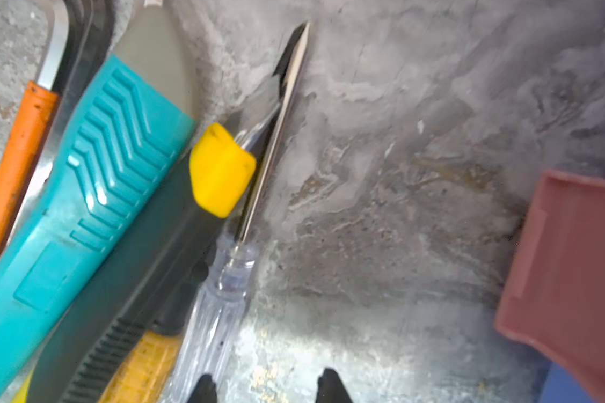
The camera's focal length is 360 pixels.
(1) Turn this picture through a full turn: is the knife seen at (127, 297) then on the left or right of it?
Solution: left
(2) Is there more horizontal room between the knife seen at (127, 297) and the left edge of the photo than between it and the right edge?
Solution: no
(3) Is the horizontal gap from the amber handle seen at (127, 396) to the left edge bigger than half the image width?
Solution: no
